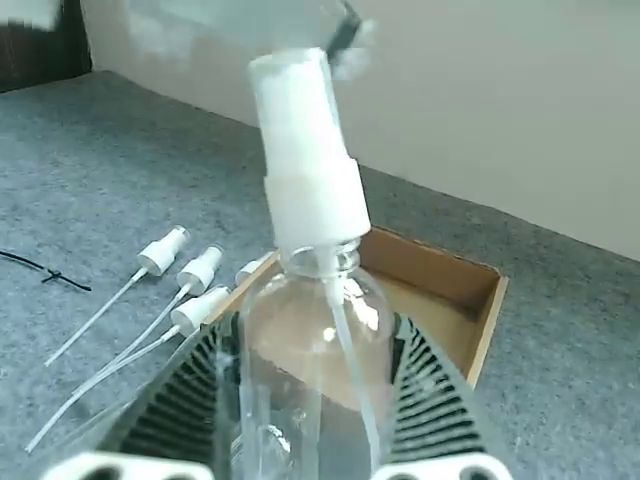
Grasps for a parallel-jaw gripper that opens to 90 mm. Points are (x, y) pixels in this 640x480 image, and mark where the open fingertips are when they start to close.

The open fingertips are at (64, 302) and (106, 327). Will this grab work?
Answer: No

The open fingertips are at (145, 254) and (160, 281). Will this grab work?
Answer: Yes

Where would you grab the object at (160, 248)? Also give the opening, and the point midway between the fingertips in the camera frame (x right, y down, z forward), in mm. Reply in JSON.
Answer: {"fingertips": [[112, 290], [201, 236]], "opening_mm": 85, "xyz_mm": [-135, 16, 358]}

